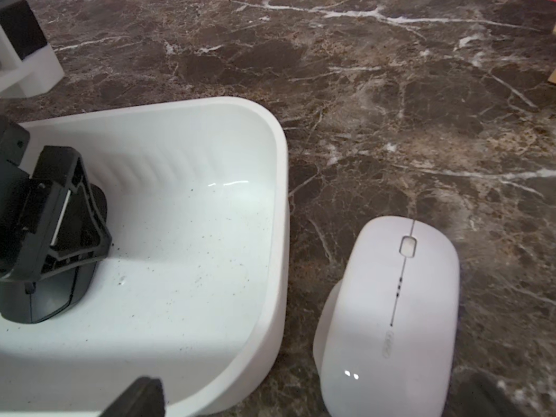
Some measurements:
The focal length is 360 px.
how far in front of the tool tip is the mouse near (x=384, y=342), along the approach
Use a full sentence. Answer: Along where the gripper points, the separation between its tips and the mouse near (x=384, y=342) is 0.054 meters.
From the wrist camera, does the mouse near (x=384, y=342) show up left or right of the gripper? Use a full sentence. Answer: The lateral correction needed for the mouse near (x=384, y=342) is to the right.
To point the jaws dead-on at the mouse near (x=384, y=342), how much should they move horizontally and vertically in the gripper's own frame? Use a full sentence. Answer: The in-plane displacement from the gripper axis to the mouse near (x=384, y=342) amounts to 0.035 meters right and 0.040 meters down.
